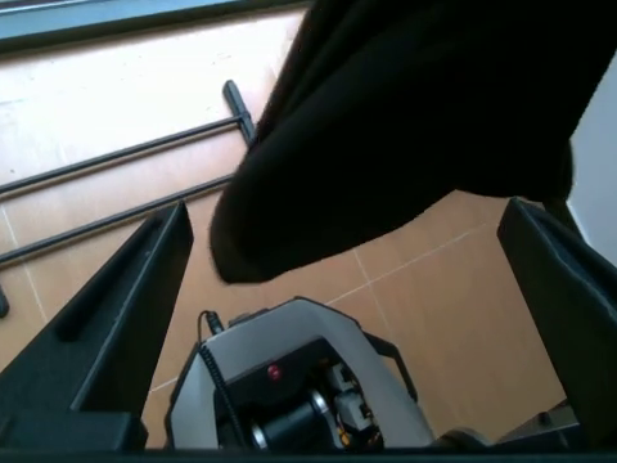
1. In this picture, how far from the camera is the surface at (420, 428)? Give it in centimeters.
95.5 centimeters
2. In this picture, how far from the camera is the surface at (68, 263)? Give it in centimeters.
107.3 centimeters
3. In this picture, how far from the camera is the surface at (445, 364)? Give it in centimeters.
132.5 centimeters
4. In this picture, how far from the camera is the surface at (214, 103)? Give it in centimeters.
128.1 centimeters
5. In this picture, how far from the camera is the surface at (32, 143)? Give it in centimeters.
110.1 centimeters
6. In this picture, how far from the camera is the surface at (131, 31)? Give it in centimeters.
125.1 centimeters
